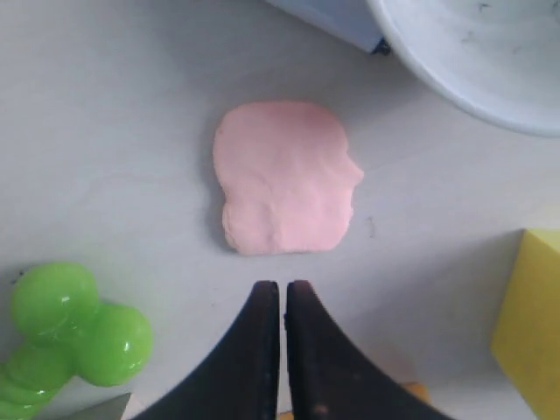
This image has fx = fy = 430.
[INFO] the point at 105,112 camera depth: 163 mm
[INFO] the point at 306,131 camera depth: 165 mm
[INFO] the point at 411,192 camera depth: 173 mm
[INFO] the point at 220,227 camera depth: 177 mm
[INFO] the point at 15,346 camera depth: 195 mm
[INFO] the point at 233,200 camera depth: 168 mm
